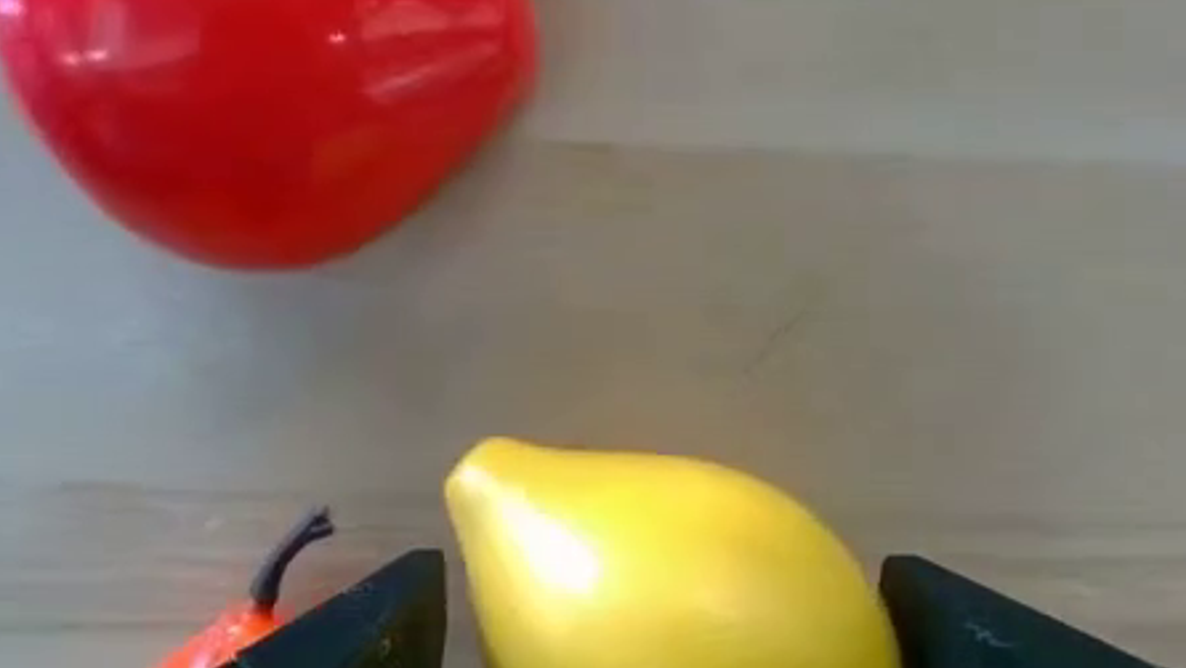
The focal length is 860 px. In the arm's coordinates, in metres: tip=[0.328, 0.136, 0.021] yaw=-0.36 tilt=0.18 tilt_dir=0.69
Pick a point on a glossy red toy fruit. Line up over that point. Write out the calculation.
Glossy red toy fruit: at (261, 99)
Where the gripper would land: (656, 602)
Error right in the image ≈ -0.042 m
Error up in the image ≈ 0.058 m
Image right, in the arm's axes = (cos(yaw), sin(yaw)) = (cos(-0.36), sin(-0.36)) = (0.936, -0.352)
Image up, in the arm's axes = (-sin(yaw), cos(yaw)) = (0.352, 0.936)
Move = error right * image right + error up * image up = -0.042 * (0.936, -0.352) + 0.058 * (0.352, 0.936) = (-0.019, 0.069) m
Goal = tip + move = (0.328, 0.136) + (-0.019, 0.069) = (0.309, 0.205) m
Distance to move = sqrt((-0.019)^2 + 0.069^2) = 0.072 m
Lined up before moving (within 0.02 m)? 0.072 >= 0.02, so no
